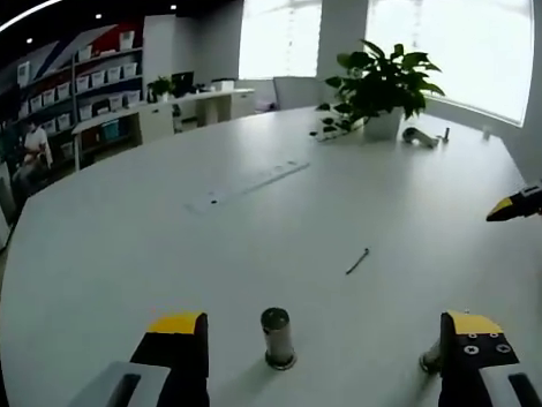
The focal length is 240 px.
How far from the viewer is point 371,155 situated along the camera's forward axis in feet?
2.007

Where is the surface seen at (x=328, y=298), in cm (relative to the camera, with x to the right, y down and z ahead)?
(5.6, 9.7, 23.1)

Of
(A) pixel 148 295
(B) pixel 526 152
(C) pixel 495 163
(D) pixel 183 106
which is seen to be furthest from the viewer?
(D) pixel 183 106

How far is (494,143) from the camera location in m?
0.958

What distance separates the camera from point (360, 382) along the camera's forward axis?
148mm

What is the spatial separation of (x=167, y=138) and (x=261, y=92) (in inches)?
122.70

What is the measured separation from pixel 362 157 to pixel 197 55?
17.706 ft

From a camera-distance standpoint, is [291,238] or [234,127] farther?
[234,127]

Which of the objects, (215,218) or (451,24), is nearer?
(215,218)

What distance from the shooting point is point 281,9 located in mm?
2748

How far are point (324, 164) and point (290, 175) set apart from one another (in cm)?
10.4

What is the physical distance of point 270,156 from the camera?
1.983 ft

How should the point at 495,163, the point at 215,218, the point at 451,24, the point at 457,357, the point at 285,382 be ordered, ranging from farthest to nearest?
the point at 451,24, the point at 495,163, the point at 215,218, the point at 285,382, the point at 457,357

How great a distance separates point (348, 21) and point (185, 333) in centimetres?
299.6

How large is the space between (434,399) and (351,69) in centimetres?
94.1

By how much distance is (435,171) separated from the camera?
0.519 metres

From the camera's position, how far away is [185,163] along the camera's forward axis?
595 mm

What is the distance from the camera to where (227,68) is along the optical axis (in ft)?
13.073

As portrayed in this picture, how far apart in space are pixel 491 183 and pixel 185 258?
0.731 m

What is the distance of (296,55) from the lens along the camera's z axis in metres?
2.897

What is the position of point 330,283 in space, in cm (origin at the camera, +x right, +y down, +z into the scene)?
(6.2, 8.6, 24.8)

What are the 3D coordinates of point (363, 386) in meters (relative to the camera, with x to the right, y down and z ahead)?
(0.066, 0.147, 0.143)

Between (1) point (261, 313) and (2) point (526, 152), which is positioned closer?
(1) point (261, 313)
